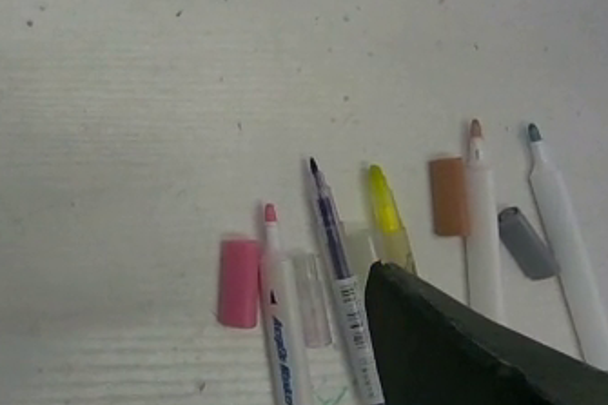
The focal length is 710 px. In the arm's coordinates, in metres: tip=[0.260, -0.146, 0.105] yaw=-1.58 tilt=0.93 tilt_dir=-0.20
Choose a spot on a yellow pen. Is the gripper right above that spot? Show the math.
Yellow pen: pixel (394, 237)
Going straight down, the gripper lands at: (106, 251)
Gap right in the picture ≈ 0.109 m
Gap up in the picture ≈ 0.005 m
Picture right, in the arm's axes = (cos(yaw), sin(yaw)) = (cos(-1.58), sin(-1.58)) = (-0.009, -1.000)
Picture up, in the arm's axes = (-sin(yaw), cos(yaw)) = (1.000, -0.009)
Move = gap right × picture right + gap up × picture up = 0.109 × (-0.009, -1.000) + 0.005 × (1.000, -0.009) = (0.004, -0.109) m
New position = tip + move = (0.260, -0.146) + (0.004, -0.109) = (0.264, -0.255) m
Length of the move = √(0.004² + (-0.109)²) = 0.109 m
Lined up (within 0.02 m)? 0.109 ≥ 0.02, so no
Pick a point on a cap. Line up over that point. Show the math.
Cap: pixel (240, 255)
Going straight down, the gripper lands at: (106, 251)
Gap right in the picture ≈ 0.047 m
Gap up in the picture ≈ -0.002 m
Picture right, in the arm's axes = (cos(yaw), sin(yaw)) = (cos(-1.58), sin(-1.58)) = (-0.009, -1.000)
Picture up, in the arm's axes = (-sin(yaw), cos(yaw)) = (1.000, -0.009)
Move = gap right × picture right + gap up × picture up = 0.047 × (-0.009, -1.000) + (-0.002) × (1.000, -0.009) = (-0.002, -0.047) m
New position = tip + move = (0.260, -0.146) + (-0.002, -0.047) = (0.258, -0.193) m
Length of the move = √((-0.002)² + (-0.047)²) = 0.047 m
Already lined up (within 0.02 m)? 0.047 ≥ 0.02, so no
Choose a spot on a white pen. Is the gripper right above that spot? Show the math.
White pen: pixel (579, 284)
Going straight down, the gripper lands at: (106, 251)
Gap right in the picture ≈ 0.199 m
Gap up in the picture ≈ -0.016 m
Picture right, in the arm's axes = (cos(yaw), sin(yaw)) = (cos(-1.58), sin(-1.58)) = (-0.009, -1.000)
Picture up, in the arm's axes = (-sin(yaw), cos(yaw)) = (1.000, -0.009)
Move = gap right × picture right + gap up × picture up = 0.199 × (-0.009, -1.000) + (-0.016) × (1.000, -0.009) = (-0.018, -0.199) m
New position = tip + move = (0.260, -0.146) + (-0.018, -0.199) = (0.242, -0.345) m
Length of the move = √((-0.018)² + (-0.199)²) = 0.200 m
Lined up (within 0.02 m)? 0.200 ≥ 0.02, so no
